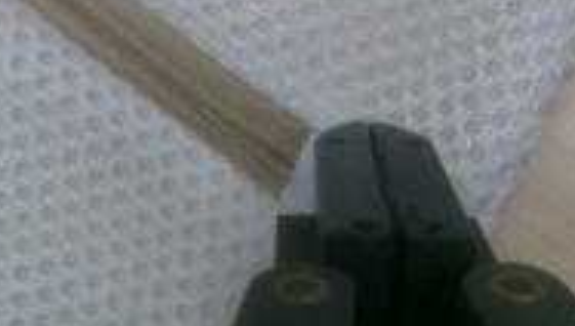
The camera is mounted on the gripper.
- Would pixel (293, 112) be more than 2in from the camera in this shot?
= Yes
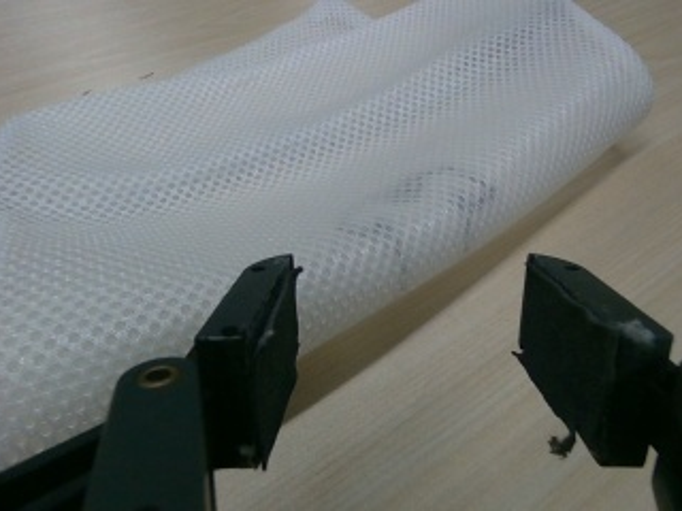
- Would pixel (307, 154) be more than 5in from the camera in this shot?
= Yes
